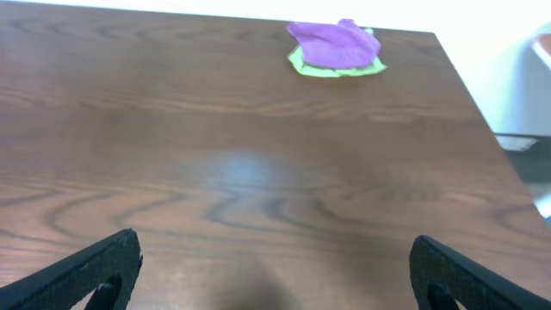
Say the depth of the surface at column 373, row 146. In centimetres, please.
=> Maybe 53.7 centimetres.
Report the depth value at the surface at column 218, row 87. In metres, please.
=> Estimated at 0.591 metres.
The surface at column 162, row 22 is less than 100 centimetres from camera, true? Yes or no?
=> yes
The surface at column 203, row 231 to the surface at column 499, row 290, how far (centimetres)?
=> It comes to 40.1 centimetres.
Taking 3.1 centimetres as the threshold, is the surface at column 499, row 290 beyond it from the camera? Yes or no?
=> yes
